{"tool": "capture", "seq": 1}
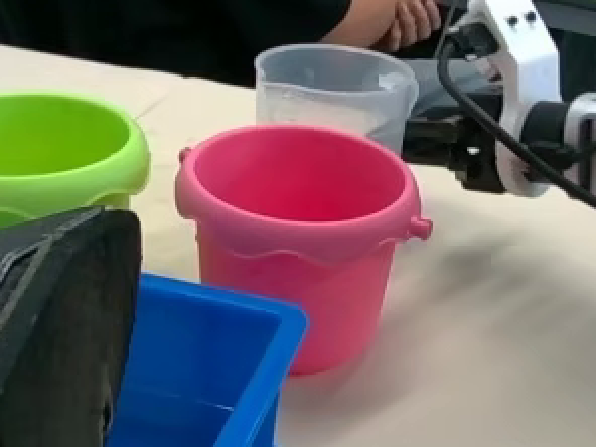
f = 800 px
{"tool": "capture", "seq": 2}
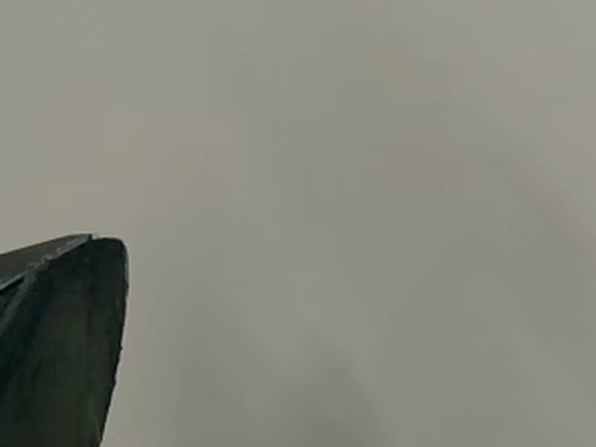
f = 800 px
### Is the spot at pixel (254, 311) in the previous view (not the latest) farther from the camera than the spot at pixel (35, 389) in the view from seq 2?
Yes.

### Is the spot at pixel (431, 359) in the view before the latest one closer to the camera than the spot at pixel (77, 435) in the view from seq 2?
No.

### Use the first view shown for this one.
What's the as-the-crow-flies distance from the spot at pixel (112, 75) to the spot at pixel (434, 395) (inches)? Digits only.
19.0

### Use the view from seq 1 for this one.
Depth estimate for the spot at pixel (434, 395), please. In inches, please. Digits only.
14.8

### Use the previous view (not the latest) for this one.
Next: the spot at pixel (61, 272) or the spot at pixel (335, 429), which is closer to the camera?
spot at pixel (61, 272)

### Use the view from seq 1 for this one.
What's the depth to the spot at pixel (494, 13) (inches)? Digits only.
17.2

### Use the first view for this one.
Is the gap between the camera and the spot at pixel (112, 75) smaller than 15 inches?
No.

